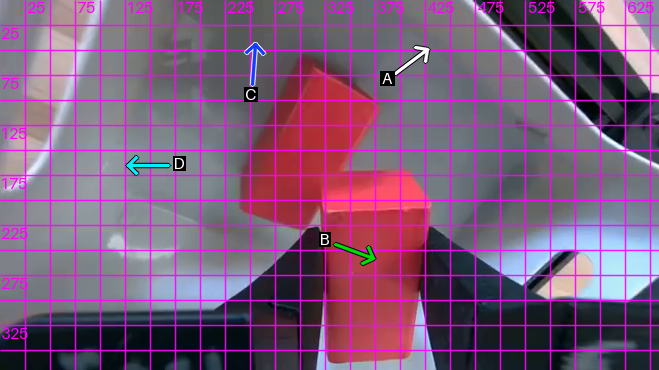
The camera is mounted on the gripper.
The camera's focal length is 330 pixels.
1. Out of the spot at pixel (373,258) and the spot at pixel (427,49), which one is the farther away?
The spot at pixel (427,49)
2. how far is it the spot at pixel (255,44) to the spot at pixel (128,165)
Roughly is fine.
About 8 centimeters
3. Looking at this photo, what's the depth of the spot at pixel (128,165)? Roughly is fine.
About 15 centimeters
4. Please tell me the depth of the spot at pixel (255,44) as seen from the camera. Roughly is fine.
About 13 centimeters
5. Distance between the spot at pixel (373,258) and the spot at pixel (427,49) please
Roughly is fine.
About 10 centimeters
